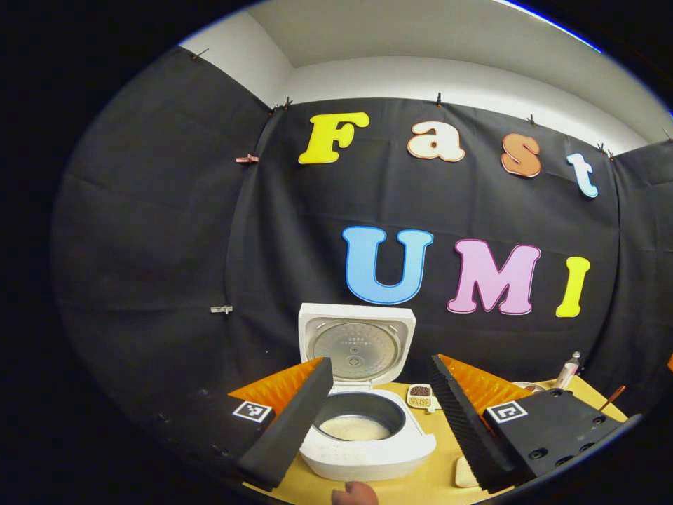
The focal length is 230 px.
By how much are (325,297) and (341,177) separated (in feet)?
1.832

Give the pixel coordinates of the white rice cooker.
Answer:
(366, 449)

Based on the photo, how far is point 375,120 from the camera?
2.848 feet

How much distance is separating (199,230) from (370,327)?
78.5 centimetres

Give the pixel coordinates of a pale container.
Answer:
(465,473)

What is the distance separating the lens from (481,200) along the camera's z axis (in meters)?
0.710

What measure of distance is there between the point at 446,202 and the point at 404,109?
1.915 feet

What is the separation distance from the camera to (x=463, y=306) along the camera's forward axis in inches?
28.06

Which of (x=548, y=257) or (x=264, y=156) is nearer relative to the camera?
(x=548, y=257)

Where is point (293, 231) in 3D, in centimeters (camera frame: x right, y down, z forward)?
(-18.5, -9.9, 93.9)

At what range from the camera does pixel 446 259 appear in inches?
29.55

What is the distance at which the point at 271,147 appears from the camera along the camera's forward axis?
1.000 meters

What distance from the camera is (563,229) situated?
0.568 metres

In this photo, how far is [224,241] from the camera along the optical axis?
3.095ft

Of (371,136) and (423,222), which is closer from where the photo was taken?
(423,222)

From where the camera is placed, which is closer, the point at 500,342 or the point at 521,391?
the point at 521,391

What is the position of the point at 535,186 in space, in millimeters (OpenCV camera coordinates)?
(810, -332, 623)

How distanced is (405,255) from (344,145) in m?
0.608

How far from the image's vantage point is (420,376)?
0.743 m
